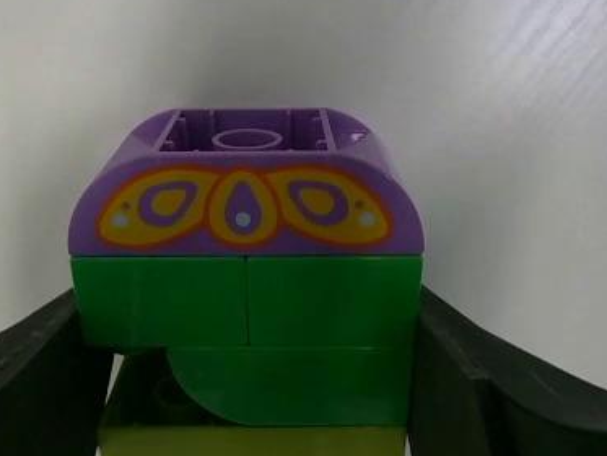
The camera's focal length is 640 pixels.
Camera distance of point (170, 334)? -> about 4.4 inches
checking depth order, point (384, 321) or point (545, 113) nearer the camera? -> point (384, 321)
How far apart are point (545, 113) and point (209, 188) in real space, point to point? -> about 3.0 inches
